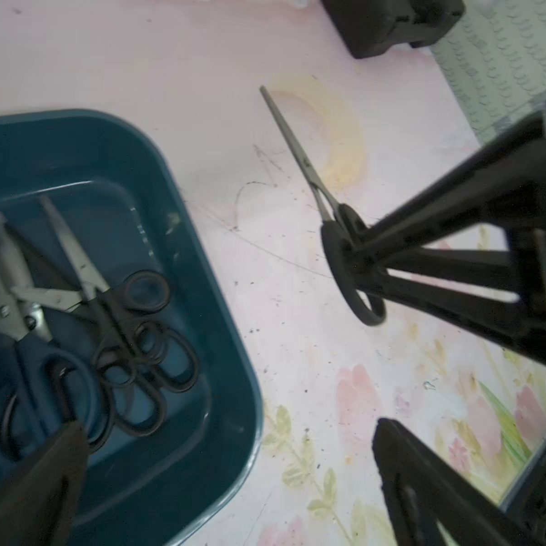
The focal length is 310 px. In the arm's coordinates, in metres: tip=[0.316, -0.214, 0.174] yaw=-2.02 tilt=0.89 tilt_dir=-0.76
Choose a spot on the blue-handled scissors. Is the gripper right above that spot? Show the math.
Blue-handled scissors: at (33, 365)
Going straight down, the gripper lands at: (160, 412)
Error right in the picture ≈ -0.086 m
Error up in the picture ≈ 0.029 m
Picture right, in the arm's axes = (cos(yaw), sin(yaw)) = (cos(-2.02), sin(-2.02)) = (-0.434, -0.901)
Picture up, in the arm's axes = (-sin(yaw), cos(yaw)) = (0.901, -0.434)
Move = error right * picture right + error up * picture up = -0.086 * (-0.434, -0.901) + 0.029 * (0.901, -0.434) = (0.063, 0.065) m
Target = tip + move = (0.316, -0.214) + (0.063, 0.065) = (0.379, -0.149) m
Distance to move = sqrt(0.063^2 + 0.065^2) = 0.091 m
Lined up (within 0.02 m)? 0.091 >= 0.02, so no
